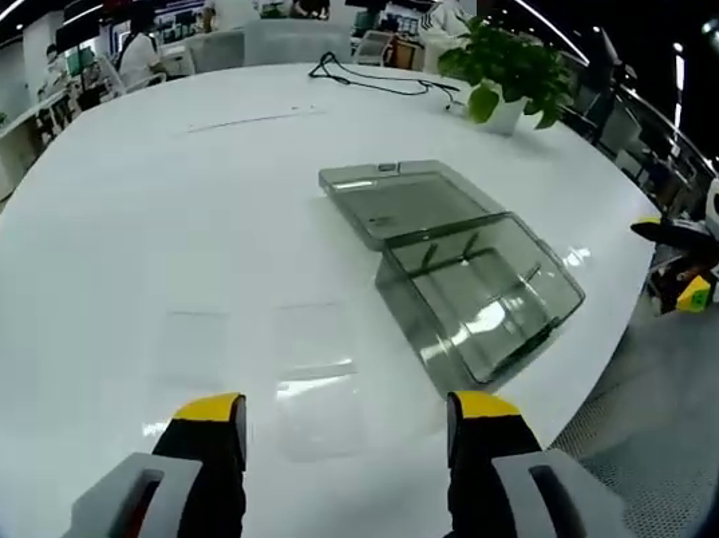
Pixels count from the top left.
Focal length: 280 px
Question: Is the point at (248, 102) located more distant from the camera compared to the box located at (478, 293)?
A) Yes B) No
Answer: A

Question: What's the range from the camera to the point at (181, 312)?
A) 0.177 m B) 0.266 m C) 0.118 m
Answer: A

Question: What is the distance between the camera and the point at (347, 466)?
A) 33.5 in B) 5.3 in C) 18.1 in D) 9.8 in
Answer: B

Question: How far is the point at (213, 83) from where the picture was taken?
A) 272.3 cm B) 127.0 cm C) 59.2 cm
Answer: C

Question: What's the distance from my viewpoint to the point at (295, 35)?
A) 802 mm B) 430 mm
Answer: A

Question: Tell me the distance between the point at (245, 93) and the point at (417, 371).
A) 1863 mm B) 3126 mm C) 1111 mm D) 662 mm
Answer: D

